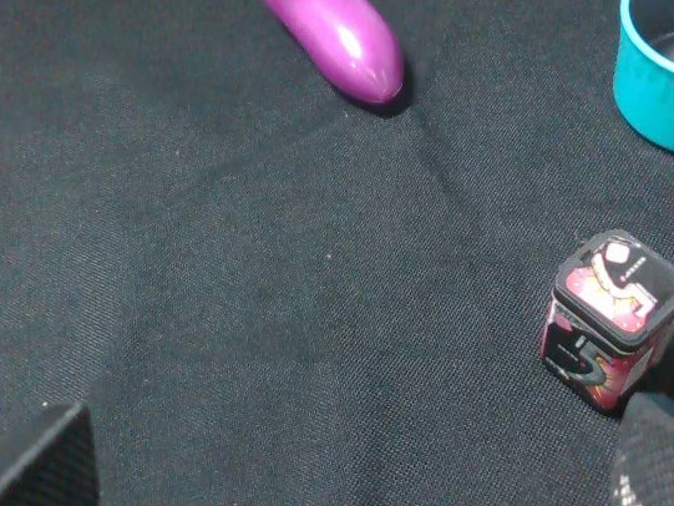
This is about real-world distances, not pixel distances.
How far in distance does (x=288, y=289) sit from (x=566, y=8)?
26.4 cm

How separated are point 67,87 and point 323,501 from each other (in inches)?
13.27

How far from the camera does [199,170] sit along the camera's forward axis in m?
0.47

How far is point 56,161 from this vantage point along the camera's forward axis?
1.591 feet

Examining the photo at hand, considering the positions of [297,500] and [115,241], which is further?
[115,241]

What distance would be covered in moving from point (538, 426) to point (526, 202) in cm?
12.8

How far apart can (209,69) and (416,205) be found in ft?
0.60

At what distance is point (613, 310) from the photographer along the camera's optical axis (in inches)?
11.78

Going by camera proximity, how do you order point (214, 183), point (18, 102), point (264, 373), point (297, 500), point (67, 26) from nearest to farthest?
point (297, 500)
point (264, 373)
point (214, 183)
point (18, 102)
point (67, 26)

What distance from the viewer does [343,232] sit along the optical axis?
16.79 inches

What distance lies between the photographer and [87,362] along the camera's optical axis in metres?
0.40

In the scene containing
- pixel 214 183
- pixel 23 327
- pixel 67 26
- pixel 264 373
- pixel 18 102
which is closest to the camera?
pixel 264 373

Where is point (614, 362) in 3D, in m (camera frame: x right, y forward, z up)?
(0.111, 0.307, -0.044)

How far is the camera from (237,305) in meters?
0.41

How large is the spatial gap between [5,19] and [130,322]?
0.981ft

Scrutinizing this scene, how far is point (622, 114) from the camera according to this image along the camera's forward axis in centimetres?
44.0

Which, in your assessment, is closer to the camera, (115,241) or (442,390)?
(442,390)

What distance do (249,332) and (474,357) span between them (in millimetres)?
117

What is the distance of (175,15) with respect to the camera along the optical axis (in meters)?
0.55

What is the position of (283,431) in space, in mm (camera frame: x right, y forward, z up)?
(-26, 368, -87)

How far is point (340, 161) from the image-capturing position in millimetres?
455

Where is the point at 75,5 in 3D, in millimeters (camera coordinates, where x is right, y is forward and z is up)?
(-195, 569, 185)
